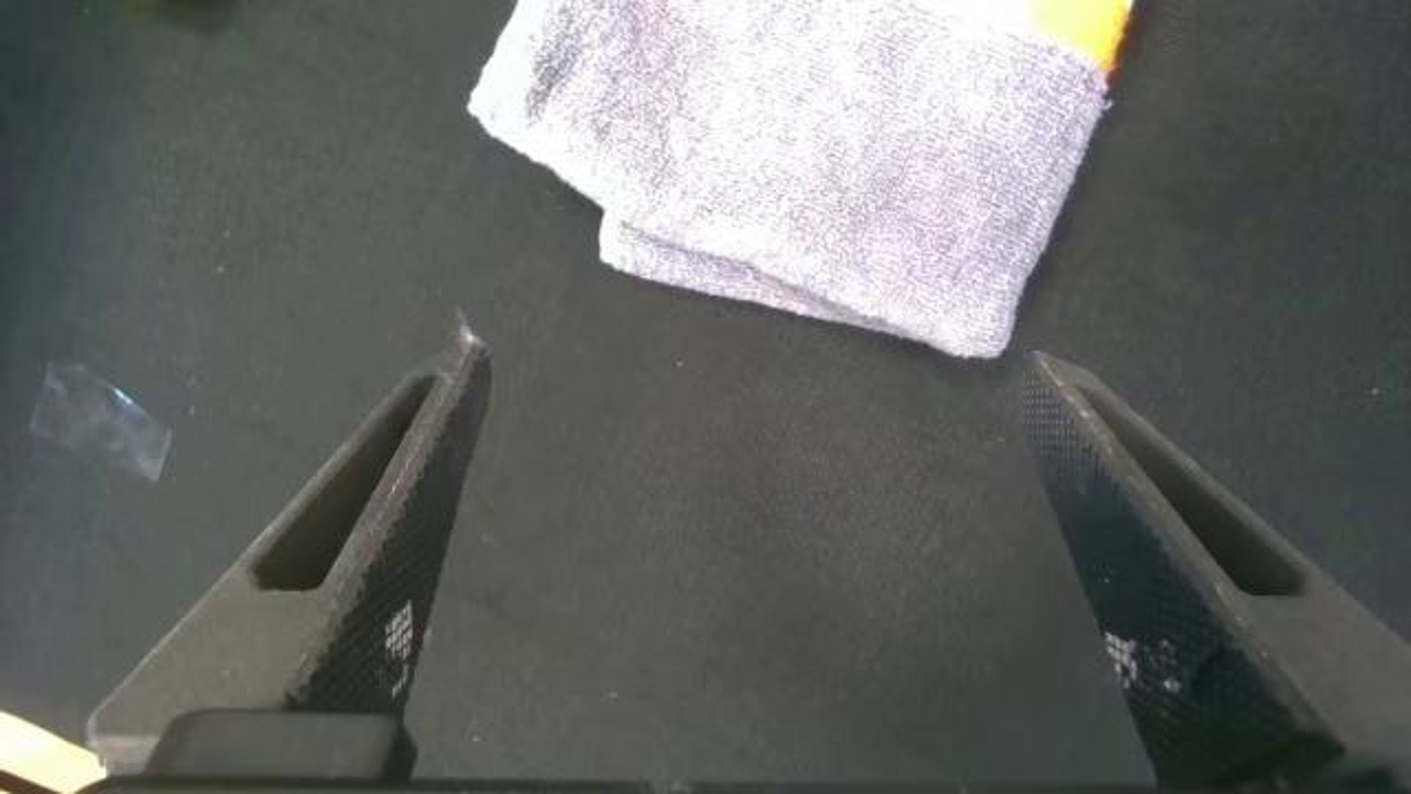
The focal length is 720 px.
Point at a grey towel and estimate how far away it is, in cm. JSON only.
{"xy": [821, 151], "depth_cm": 20.8}
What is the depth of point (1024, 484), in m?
0.257
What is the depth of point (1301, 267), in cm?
23.8
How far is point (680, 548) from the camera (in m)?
0.272
